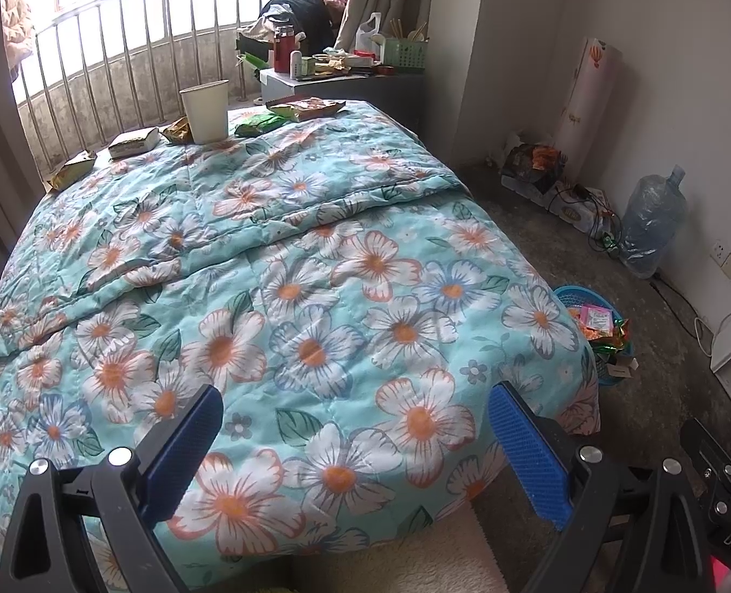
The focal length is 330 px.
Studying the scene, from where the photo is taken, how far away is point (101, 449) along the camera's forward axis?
151 mm

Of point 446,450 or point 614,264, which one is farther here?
point 614,264

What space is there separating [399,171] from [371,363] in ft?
0.738

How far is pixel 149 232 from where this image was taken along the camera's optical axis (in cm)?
26.6

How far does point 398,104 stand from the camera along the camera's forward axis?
1160 mm

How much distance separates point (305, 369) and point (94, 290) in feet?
0.693

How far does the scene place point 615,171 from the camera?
3.789ft

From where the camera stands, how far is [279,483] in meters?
0.155

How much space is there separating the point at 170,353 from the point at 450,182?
0.322 m

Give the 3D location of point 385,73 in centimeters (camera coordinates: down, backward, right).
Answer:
(-83.3, -104.0, 8.1)

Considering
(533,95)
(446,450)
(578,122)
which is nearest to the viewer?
(446,450)

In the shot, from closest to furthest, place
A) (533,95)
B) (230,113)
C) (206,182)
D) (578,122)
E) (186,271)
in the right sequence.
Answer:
(186,271), (206,182), (230,113), (578,122), (533,95)

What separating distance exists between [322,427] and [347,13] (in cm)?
148.9

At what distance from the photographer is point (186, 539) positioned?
4.92 inches

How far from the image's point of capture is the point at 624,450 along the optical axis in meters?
0.614

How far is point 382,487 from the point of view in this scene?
16.4cm

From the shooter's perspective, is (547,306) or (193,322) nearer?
(193,322)

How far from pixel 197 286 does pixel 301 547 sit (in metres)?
0.204

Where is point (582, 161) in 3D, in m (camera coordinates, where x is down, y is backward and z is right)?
(-0.614, -1.196, 0.994)

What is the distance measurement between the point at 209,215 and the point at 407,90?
116.4 centimetres

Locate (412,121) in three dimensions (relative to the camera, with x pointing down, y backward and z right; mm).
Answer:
(-744, -1264, 205)

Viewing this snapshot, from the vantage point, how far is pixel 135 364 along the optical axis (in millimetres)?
195
